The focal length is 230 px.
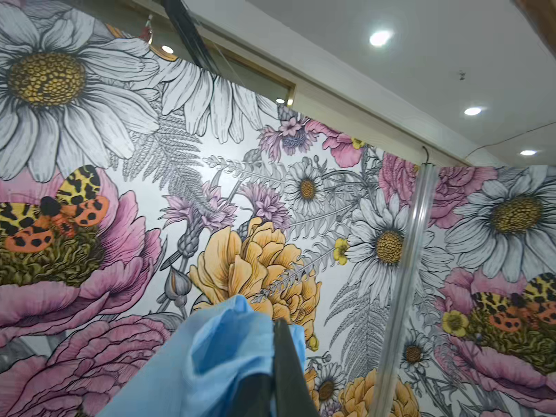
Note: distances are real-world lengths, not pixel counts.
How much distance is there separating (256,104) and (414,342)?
0.75 m

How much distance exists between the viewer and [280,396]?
0.202ft

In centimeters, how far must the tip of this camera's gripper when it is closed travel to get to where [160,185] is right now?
40.7

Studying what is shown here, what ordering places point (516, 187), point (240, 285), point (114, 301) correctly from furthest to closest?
point (516, 187) → point (240, 285) → point (114, 301)

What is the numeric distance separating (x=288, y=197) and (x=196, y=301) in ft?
0.93

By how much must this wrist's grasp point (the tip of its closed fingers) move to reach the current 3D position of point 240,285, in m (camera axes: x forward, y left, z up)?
(0.420, 0.080, -0.108)

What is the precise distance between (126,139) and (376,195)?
620 millimetres

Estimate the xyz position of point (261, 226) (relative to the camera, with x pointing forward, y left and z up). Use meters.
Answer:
(0.527, 0.038, -0.037)

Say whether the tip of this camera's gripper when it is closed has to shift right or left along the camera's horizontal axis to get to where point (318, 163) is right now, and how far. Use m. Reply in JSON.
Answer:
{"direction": "right", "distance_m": 0.102}

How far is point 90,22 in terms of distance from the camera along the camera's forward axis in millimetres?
366

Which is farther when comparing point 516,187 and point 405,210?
point 405,210

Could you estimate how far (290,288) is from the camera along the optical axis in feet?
1.89

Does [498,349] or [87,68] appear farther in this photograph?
[498,349]

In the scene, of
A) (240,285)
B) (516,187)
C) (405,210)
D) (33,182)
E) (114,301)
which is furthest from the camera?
(405,210)

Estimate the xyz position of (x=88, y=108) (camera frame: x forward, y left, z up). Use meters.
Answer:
(0.372, 0.311, 0.152)

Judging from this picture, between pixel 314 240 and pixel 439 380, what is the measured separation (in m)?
0.47

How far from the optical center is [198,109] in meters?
0.45

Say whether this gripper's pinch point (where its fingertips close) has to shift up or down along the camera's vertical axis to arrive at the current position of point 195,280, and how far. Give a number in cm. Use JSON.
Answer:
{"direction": "down", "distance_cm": 8.6}

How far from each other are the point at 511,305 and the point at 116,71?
0.91 metres

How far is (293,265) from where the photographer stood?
573mm

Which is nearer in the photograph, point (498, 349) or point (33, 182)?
point (33, 182)

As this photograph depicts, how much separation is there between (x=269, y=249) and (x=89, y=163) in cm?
36.9

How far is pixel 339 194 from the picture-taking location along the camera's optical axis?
24.34 inches

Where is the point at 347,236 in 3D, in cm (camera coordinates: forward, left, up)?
(64.2, -18.8, -7.1)

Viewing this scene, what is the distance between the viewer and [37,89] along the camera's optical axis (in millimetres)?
343

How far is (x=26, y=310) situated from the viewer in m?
0.36

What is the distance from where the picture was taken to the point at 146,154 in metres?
0.41
